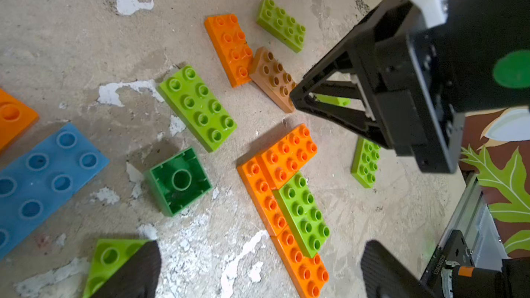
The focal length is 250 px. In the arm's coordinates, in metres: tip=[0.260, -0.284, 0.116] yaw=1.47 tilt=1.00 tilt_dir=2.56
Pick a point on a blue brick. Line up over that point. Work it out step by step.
Blue brick: pixel (4, 208)
Where the gripper would land: (176, 239)
Offset right in the picture ≈ -0.091 m
Offset up in the picture ≈ 0.018 m
Picture right, in the arm's axes = (cos(yaw), sin(yaw)) = (cos(1.47), sin(1.47)) = (0.101, 0.995)
Picture up, in the arm's axes = (-sin(yaw), cos(yaw)) = (-0.995, 0.101)
Move = offset right · picture right + offset up · picture up = -0.091 · (0.101, 0.995) + 0.018 · (-0.995, 0.101) = (-0.027, -0.089) m
Target = tip + move = (0.260, -0.284) + (-0.027, -0.089) = (0.233, -0.373) m
Distance to move = √((-0.027)² + (-0.089)²) = 0.093 m
Lined up before moving (within 0.02 m)? 0.093 ≥ 0.02, so no
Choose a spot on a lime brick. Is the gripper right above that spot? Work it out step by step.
Lime brick: pixel (184, 91)
Where the gripper would land: (176, 239)
Offset right in the picture ≈ -0.011 m (measured in the arm's xy plane; from this camera angle, the point appears right of the landing spot)
Offset up in the picture ≈ 0.099 m
Picture right, in the arm's axes = (cos(yaw), sin(yaw)) = (cos(1.47), sin(1.47)) = (0.101, 0.995)
Picture up, in the arm's axes = (-sin(yaw), cos(yaw)) = (-0.995, 0.101)
Move = offset right · picture right + offset up · picture up = -0.011 · (0.101, 0.995) + 0.099 · (-0.995, 0.101) = (-0.100, -0.001) m
Target = tip + move = (0.260, -0.284) + (-0.100, -0.001) = (0.160, -0.285) m
Distance to move = √((-0.100)² + (-0.001)²) = 0.100 m
Lined up (within 0.02 m)? 0.100 ≥ 0.02, so no
